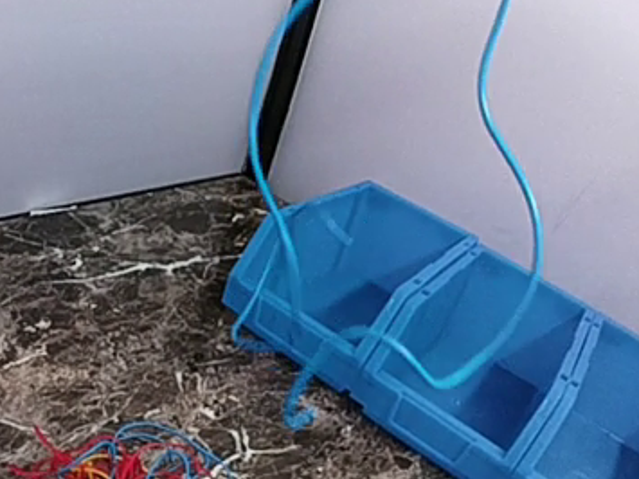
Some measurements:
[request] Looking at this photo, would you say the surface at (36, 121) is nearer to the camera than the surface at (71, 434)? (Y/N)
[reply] N
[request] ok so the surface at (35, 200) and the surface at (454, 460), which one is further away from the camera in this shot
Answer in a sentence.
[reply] The surface at (35, 200), it's more distant.
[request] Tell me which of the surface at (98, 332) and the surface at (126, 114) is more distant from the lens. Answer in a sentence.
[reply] It would be the surface at (126, 114).
